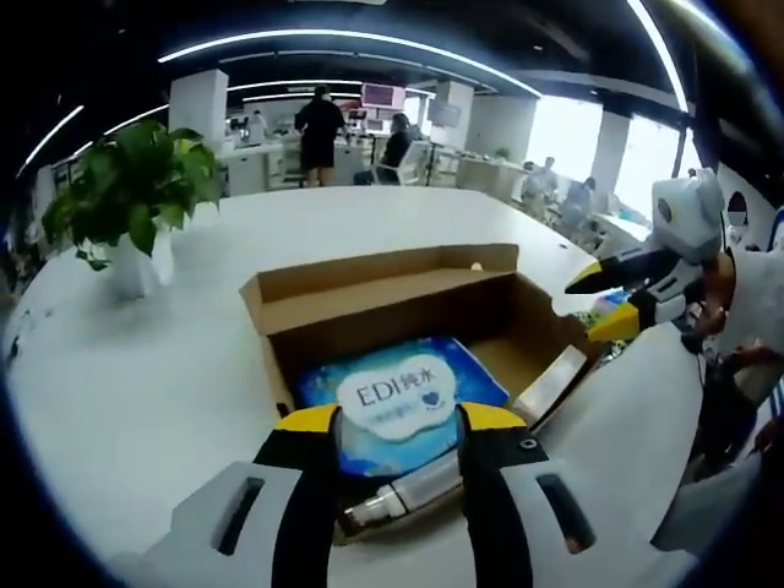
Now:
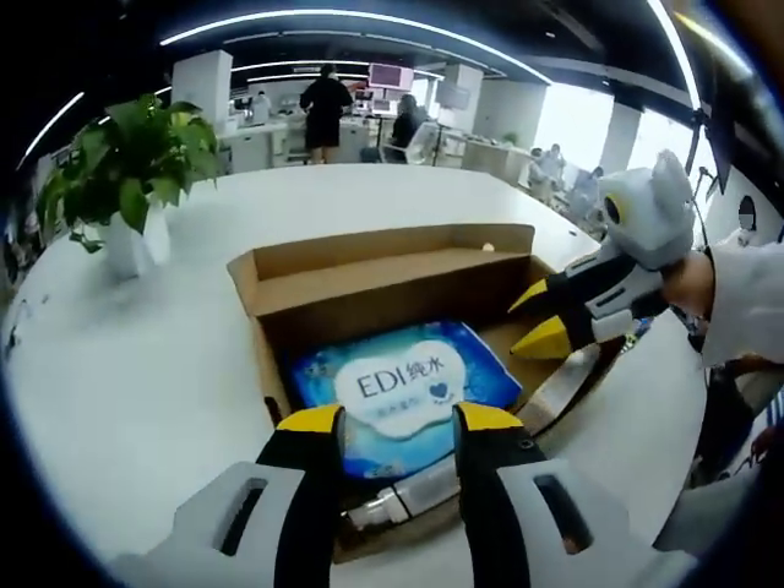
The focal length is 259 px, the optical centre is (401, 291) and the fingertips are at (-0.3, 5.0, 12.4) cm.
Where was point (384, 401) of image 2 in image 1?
[381, 409]
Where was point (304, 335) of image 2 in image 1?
[308, 351]
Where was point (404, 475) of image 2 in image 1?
[401, 474]
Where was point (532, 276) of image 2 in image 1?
[518, 291]
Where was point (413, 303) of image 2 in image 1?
[407, 320]
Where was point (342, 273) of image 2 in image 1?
[342, 294]
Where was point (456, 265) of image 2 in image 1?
[447, 284]
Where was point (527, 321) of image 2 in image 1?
[513, 335]
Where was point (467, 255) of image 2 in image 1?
[456, 274]
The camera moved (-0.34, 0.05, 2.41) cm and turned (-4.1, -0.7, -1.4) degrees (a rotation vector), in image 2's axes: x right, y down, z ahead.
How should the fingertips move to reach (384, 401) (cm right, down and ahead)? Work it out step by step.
In image 1: (381, 409)
Lens distortion: too large to triangulate
Estimated depth ≈ 17.7 cm
Right of the camera ≈ -1.3 cm
Down from the camera ≈ 8.0 cm
Offset = (right, down, depth) - fingertips = (-1.3, 8.0, 17.7) - (-0.3, 5.0, 12.4) = (-1.0, 3.0, 5.3) cm
Between the fingers? no
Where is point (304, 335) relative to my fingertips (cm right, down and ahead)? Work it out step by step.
In image 1: (308, 351)
Lens distortion: small
Without the rotation = (308, 351) rotated by (4.1, 0.7, 1.4) degrees = (312, 329)
Shift in x = 312 - 304 = 8 px, too small to triangulate
Estimated depth ≈ 18.0 cm
Right of the camera ≈ -7.2 cm
Down from the camera ≈ 3.2 cm
Offset = (right, down, depth) - fingertips = (-7.2, 3.2, 18.0) - (-0.3, 5.0, 12.4) = (-6.9, -1.8, 5.6) cm
Between the fingers? no
